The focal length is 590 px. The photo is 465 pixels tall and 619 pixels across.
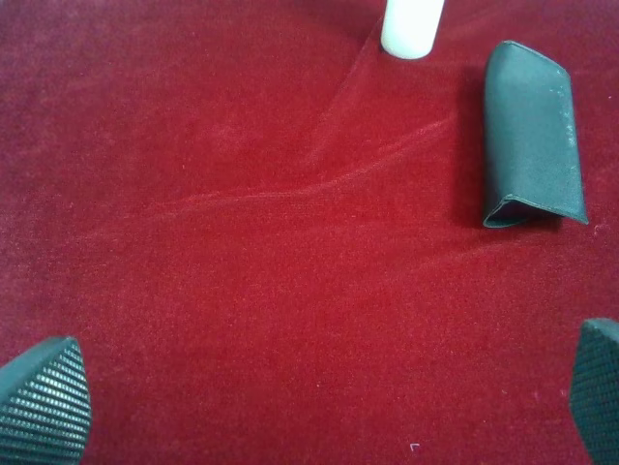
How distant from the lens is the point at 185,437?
347 mm

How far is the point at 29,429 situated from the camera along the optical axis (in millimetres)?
106

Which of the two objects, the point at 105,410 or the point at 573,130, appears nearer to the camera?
the point at 105,410

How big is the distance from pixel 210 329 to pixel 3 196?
19.1 centimetres

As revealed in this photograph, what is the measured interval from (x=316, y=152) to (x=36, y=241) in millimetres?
217

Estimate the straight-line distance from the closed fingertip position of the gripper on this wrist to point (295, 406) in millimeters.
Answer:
252

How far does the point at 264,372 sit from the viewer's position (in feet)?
1.215

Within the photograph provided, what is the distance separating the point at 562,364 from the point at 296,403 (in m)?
0.173

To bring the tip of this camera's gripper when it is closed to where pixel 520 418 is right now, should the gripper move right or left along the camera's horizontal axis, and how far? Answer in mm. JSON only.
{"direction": "right", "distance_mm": 123}

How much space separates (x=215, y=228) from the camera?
1.407ft

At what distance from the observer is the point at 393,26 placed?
1.702 feet

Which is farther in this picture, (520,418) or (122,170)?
(122,170)

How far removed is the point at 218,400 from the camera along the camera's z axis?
35.9 cm

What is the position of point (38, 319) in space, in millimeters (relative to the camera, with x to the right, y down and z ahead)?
(-177, 55, 384)

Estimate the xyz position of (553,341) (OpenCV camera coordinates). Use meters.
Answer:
(0.159, 0.071, 0.391)

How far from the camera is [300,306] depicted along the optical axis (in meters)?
0.397

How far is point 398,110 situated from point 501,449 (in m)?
0.280

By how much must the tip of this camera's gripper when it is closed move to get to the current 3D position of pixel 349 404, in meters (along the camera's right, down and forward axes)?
(0.019, 0.076, 0.241)

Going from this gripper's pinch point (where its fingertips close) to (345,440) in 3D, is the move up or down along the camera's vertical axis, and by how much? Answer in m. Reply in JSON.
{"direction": "down", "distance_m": 0.094}

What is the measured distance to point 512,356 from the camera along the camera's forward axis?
1.259ft

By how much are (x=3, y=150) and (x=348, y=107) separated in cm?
27.7

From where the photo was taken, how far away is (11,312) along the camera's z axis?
38.6 centimetres

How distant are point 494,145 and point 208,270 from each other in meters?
0.234

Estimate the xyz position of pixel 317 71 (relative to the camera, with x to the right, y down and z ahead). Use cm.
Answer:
(0.5, -14.5, 52.8)
